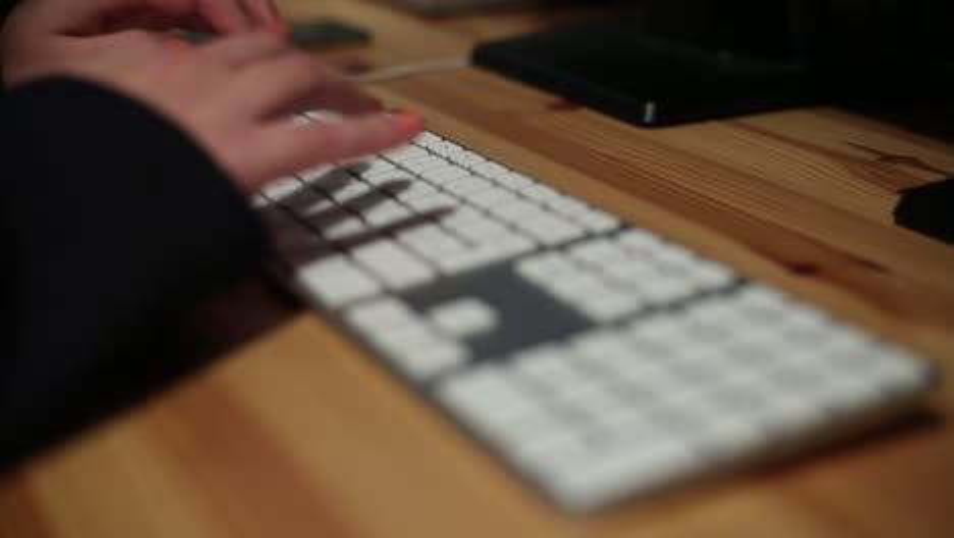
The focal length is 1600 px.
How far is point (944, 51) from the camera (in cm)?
83.0
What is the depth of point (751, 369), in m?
0.530
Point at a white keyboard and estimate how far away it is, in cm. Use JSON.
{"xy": [573, 329], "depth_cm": 56.1}
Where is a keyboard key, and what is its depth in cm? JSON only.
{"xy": [337, 282], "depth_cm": 60.5}
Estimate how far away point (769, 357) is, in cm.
53.7
